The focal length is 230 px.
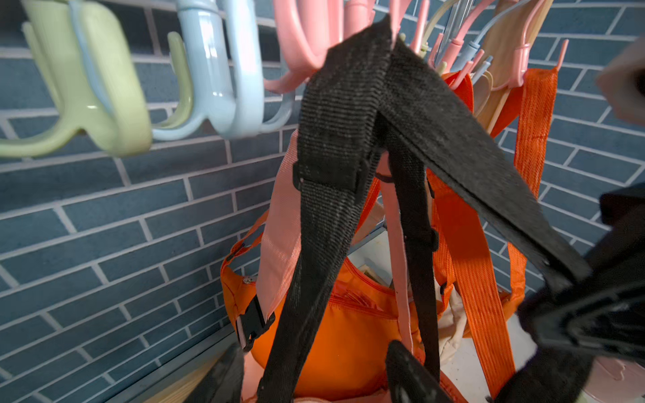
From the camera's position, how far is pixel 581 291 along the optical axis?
10.4 centimetres

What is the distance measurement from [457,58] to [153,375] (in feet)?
2.21

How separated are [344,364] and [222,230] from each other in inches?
11.04

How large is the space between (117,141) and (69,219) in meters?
0.27

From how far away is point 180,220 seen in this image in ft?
1.09

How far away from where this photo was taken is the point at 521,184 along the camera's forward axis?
0.09 meters

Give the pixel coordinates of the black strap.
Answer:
(331, 139)

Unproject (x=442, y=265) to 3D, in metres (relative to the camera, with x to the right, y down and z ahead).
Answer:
(0.181, 0.067, 0.322)

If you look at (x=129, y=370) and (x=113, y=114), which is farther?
(x=129, y=370)

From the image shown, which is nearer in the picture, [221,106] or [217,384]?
[217,384]

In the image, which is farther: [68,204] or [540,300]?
[68,204]

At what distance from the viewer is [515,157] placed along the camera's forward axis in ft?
0.87

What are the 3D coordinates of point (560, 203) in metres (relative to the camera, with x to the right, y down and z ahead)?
(0.557, -0.027, 0.513)

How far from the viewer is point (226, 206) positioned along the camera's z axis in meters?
0.37

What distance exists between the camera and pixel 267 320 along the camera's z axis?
26.7cm

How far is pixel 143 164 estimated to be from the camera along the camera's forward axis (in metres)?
0.27

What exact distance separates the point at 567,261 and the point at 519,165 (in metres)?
0.22

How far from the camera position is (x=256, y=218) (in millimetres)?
425
